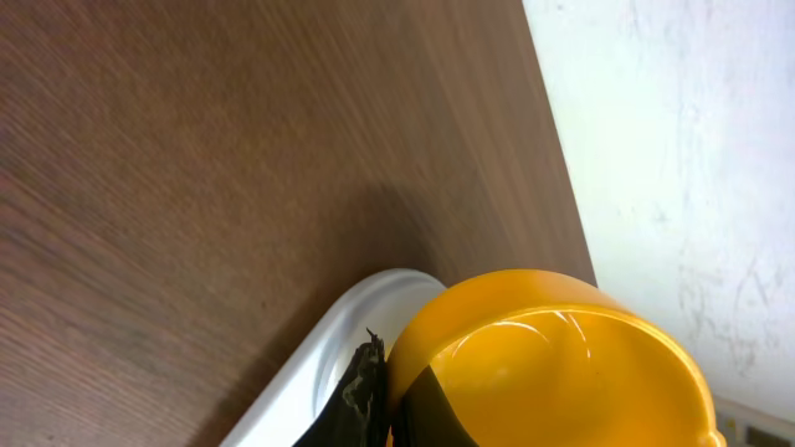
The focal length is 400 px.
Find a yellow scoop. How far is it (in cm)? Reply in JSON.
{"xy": [562, 373], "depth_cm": 10.2}
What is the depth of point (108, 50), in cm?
17.5
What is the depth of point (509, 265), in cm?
43.8
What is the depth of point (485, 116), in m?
0.373
